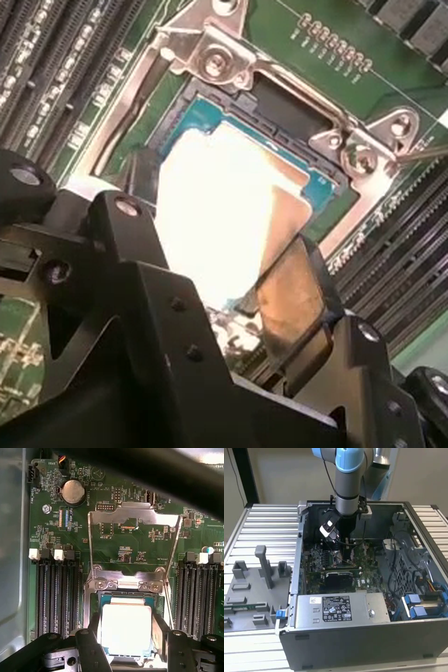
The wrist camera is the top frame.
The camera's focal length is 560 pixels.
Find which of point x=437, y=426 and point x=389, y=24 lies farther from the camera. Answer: Point x=389, y=24.
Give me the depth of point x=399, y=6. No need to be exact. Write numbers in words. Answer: One hundred twenty-eight millimetres.
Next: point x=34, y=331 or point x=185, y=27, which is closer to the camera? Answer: Point x=185, y=27.
